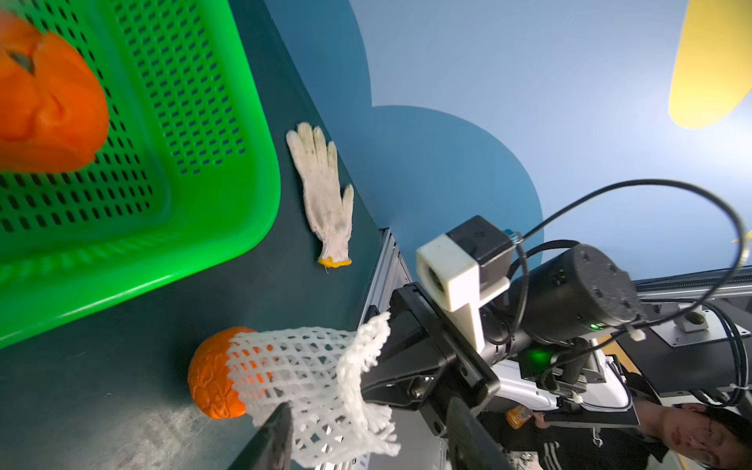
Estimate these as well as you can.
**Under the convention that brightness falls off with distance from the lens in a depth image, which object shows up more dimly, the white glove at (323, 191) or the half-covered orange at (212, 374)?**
the white glove

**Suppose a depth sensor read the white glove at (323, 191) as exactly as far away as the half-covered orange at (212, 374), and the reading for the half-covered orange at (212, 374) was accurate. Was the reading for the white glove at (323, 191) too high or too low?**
too low

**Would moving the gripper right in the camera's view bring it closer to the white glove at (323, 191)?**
no

